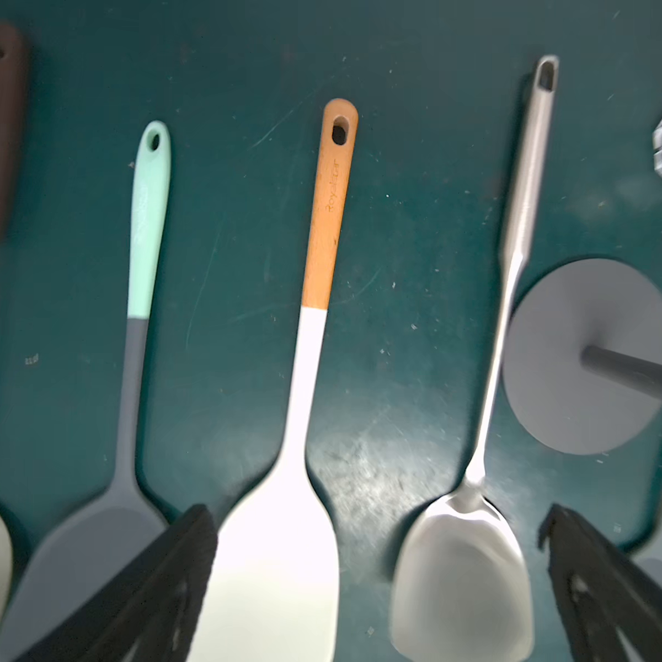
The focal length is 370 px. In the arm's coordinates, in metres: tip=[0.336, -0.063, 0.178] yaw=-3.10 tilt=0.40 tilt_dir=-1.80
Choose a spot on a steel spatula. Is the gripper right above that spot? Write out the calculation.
Steel spatula: pixel (458, 572)
Going straight down, the gripper lands at: (353, 375)
Offset right in the picture ≈ 0.080 m
Offset up in the picture ≈ -0.145 m
Picture right, in the arm's axes = (cos(yaw), sin(yaw)) = (cos(-3.10), sin(-3.10)) = (-0.999, -0.042)
Picture up, in the arm's axes = (-sin(yaw), cos(yaw)) = (0.042, -0.999)
Move = offset right * picture right + offset up * picture up = 0.080 * (-0.999, -0.042) + (-0.145) * (0.042, -0.999) = (-0.086, 0.141) m
Goal = tip + move = (0.336, -0.063) + (-0.086, 0.141) = (0.250, 0.078) m
Length of the move = sqrt((-0.086)^2 + 0.141^2) = 0.165 m
Lined up (within 0.02 m)? 0.165 >= 0.02, so no
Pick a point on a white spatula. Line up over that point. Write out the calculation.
White spatula: pixel (280, 561)
Going straight down, the gripper lands at: (353, 375)
Offset right in the picture ≈ -0.051 m
Offset up in the picture ≈ -0.121 m
Picture right, in the arm's axes = (cos(yaw), sin(yaw)) = (cos(-3.10), sin(-3.10)) = (-0.999, -0.042)
Picture up, in the arm's axes = (-sin(yaw), cos(yaw)) = (0.042, -0.999)
Move = offset right * picture right + offset up * picture up = -0.051 * (-0.999, -0.042) + (-0.121) * (0.042, -0.999) = (0.046, 0.123) m
Goal = tip + move = (0.336, -0.063) + (0.046, 0.123) = (0.382, 0.060) m
Length of the move = sqrt(0.046^2 + 0.123^2) = 0.131 m
Lined up before moving (within 0.02 m)? 0.131 >= 0.02, so no
